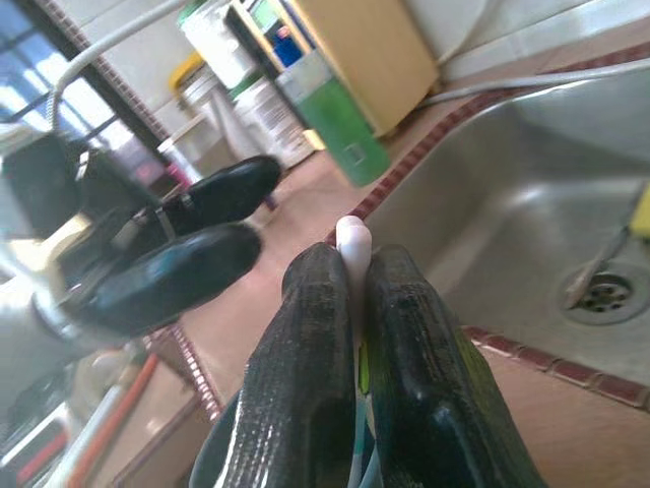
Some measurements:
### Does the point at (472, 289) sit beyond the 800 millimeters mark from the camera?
no

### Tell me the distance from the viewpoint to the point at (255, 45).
The point at (255, 45) sits about 634 millimeters away.

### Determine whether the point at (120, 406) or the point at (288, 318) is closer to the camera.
The closer one is the point at (288, 318).

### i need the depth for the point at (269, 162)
It's about 212 millimeters away.

